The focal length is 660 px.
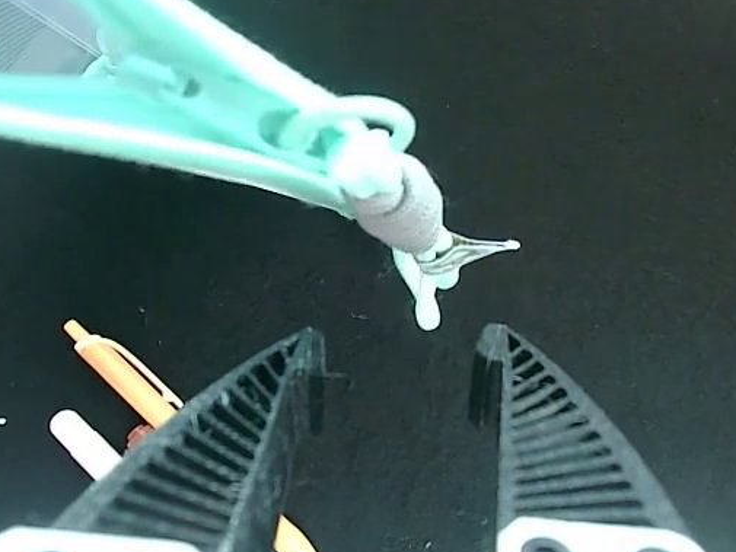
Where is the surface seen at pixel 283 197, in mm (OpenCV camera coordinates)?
(-40, -38, 313)

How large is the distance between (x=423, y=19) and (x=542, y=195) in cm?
11.5

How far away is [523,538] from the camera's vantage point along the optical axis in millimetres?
78

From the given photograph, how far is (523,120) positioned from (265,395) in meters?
0.261

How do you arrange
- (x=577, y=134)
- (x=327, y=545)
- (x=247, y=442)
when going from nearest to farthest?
(x=247, y=442) < (x=327, y=545) < (x=577, y=134)

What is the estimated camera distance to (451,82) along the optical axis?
1.111ft

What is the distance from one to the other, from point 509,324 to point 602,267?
5.6 centimetres

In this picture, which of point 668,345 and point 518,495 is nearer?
point 518,495

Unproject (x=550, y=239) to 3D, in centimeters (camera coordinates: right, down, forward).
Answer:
(8.9, -1.8, 32.1)

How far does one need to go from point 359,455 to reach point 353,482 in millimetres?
11

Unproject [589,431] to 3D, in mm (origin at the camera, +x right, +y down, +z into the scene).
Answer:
(34, 24, 101)

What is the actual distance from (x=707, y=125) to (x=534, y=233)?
12.0cm

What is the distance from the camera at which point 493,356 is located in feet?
0.415

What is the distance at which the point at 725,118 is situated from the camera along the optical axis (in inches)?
13.84

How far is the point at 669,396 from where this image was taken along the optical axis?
30.5cm

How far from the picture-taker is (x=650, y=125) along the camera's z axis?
34.5cm

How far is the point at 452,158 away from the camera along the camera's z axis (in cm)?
32.7

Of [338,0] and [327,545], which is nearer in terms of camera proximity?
[327,545]

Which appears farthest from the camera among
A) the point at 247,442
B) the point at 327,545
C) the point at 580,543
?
the point at 327,545

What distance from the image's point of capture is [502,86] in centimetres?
34.2

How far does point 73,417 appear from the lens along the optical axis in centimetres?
27.6
